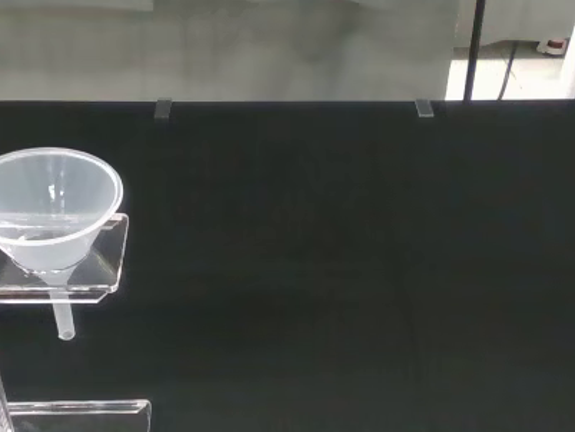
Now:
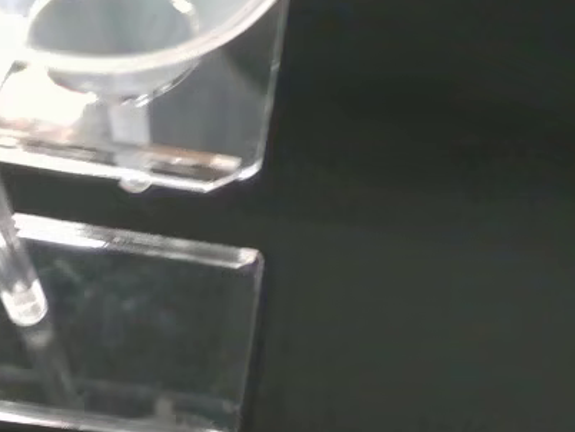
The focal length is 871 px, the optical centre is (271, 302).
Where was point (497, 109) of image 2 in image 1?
[288, 309]
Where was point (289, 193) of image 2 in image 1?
[165, 369]
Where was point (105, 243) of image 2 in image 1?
[53, 410]
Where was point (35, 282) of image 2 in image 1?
[10, 430]
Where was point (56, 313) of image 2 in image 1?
out of view
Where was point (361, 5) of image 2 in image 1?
[200, 267]
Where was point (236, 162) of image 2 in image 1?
[108, 285]
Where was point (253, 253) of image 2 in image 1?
[145, 402]
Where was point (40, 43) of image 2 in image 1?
[16, 251]
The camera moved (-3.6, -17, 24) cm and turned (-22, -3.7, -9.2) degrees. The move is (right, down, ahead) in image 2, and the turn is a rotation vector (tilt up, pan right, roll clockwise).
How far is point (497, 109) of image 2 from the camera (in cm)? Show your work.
In image 1: (288, 309)
Lens distortion: small
Without the rotation = (288, 309) rotated by (22, 3.7, 9.2) degrees = (375, -33)
Parallax in y = -33 − 109 = -142 px
Pixels from centre = -33 − 302 = -335 px
Depth = (focal length × move down − pixels from centre × move ahead) ÷ parallax = (871 × (-17) − (-335) × 24) ÷ (-142) = (-14807 − (-8040)) ÷ (-142) = -6767 ÷ (-142) = 47.7 cm
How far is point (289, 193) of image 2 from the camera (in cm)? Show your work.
In image 1: (165, 369)
Lens distortion: small
Without the rotation = (165, 369) rotated by (22, 3.7, 9.2) degrees = (237, 13)
Parallax in y = 13 − 193 = -180 px
Pixels from centre = 13 − 302 = -289 px
Depth = (focal length × move down − pixels from centre × move ahead) ÷ parallax = (871 × (-17) − (-289) × 24) ÷ (-180) = (-14807 − (-6936)) ÷ (-180) = -7871 ÷ (-180) = 43.7 cm
